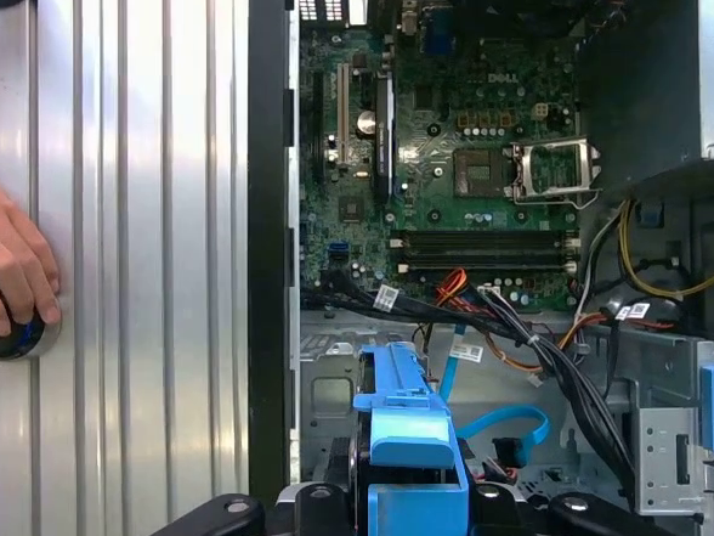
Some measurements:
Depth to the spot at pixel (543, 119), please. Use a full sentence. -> In this image, the depth of the spot at pixel (543, 119) is roughly 415mm.
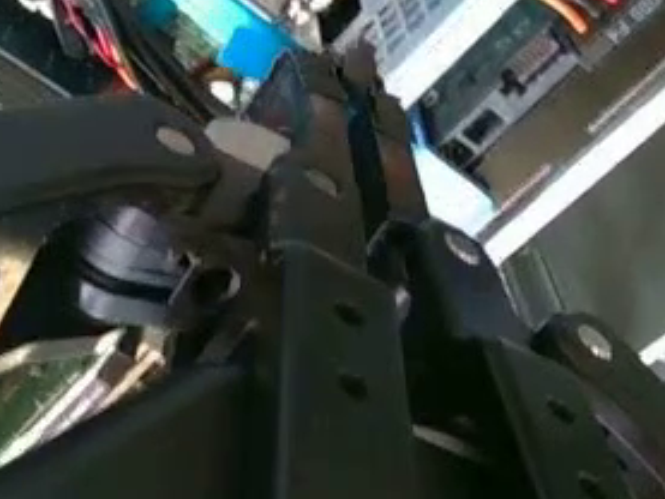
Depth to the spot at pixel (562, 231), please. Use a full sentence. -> In this image, the depth of the spot at pixel (562, 231) is roughly 298mm.
